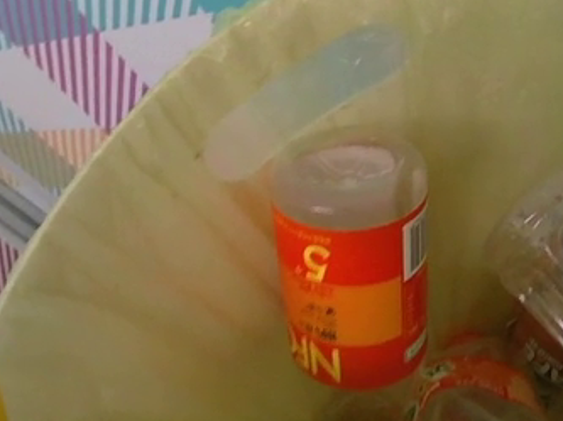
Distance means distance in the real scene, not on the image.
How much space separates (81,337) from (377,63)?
0.463ft

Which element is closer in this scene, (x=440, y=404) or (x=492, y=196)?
(x=440, y=404)

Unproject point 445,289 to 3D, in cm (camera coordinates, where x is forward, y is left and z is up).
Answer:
(32.6, -8.0, -3.8)

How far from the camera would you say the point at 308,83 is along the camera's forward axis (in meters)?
0.247

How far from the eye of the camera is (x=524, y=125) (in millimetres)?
259

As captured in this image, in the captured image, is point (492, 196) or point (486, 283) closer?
point (492, 196)

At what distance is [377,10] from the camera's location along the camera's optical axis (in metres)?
0.228

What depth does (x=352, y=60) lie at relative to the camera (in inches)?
9.58

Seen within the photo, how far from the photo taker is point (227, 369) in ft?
0.892

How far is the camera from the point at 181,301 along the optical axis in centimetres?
25.0

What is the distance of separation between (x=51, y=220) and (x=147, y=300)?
0.150 feet

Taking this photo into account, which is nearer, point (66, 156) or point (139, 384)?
point (139, 384)

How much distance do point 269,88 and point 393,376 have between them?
0.120 metres

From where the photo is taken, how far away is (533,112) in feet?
0.828

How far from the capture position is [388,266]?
233mm

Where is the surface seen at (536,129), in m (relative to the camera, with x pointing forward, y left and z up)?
(0.259, -0.101, 0.032)

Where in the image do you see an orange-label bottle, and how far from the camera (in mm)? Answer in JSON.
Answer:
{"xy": [347, 281], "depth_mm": 234}

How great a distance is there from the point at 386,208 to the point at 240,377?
0.321ft
